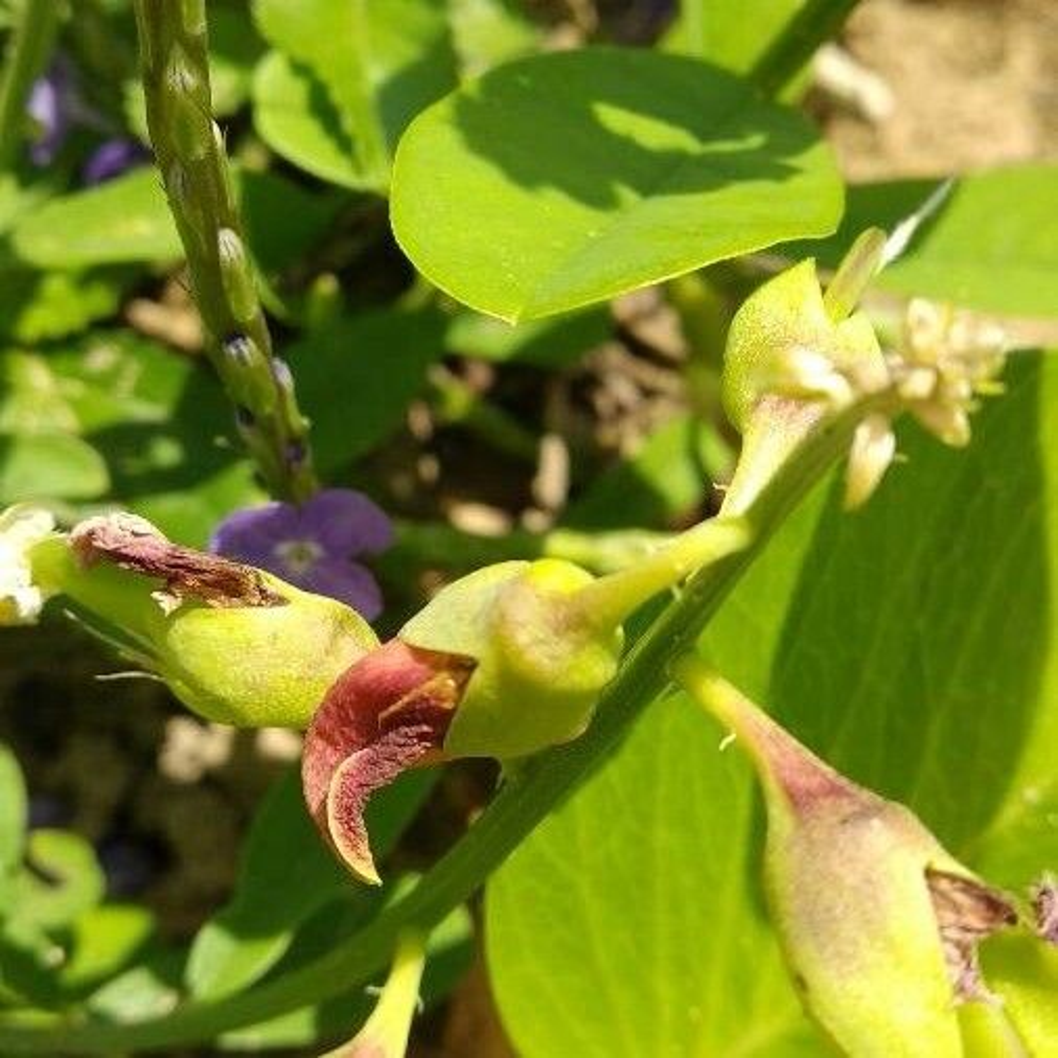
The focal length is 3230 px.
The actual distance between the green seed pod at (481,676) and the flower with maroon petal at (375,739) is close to 0.8 centimeters.
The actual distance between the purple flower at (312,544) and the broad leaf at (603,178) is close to 3.7 centimeters.
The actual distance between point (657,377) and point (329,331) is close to 7.1 centimeters.
